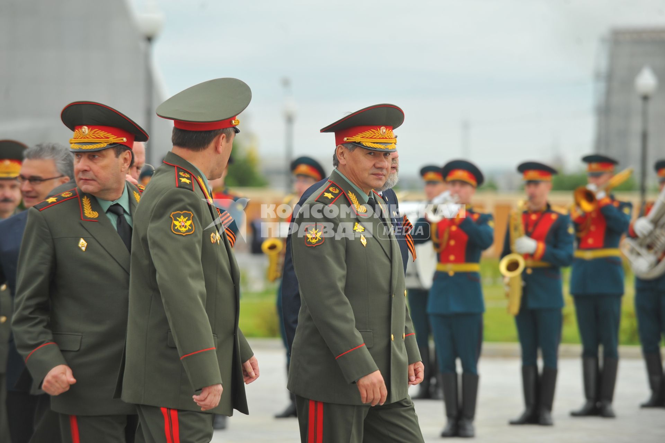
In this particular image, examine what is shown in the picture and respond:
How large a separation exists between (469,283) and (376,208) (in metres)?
6.67

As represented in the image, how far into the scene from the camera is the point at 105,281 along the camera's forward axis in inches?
288

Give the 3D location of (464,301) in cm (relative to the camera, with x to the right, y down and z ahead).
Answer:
(115, 69, 1422)

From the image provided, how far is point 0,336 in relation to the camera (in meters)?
9.48

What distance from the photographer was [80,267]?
7.32m

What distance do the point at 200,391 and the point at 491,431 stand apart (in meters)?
8.50

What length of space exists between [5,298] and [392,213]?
8.22ft

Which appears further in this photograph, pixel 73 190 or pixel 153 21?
pixel 153 21

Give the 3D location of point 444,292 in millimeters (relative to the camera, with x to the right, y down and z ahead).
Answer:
(980, 620, 14375)

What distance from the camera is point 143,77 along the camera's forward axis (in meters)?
46.8

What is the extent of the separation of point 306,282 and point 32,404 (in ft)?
10.00

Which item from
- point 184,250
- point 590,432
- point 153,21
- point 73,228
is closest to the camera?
point 184,250

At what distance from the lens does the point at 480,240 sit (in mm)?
14312

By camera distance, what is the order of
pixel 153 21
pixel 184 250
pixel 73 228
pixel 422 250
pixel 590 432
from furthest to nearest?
pixel 153 21, pixel 422 250, pixel 590 432, pixel 73 228, pixel 184 250

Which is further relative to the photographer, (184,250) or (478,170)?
(478,170)

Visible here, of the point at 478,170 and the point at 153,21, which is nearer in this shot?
the point at 478,170

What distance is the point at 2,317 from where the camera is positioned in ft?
31.5

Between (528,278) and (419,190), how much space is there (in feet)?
155

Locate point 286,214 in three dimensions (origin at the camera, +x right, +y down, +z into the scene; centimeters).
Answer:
(-48, -8, 1697)

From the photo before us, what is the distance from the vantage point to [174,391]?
20.5 feet

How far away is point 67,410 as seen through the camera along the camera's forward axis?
717 cm

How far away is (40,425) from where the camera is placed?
8.07 metres

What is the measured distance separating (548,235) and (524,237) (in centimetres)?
29
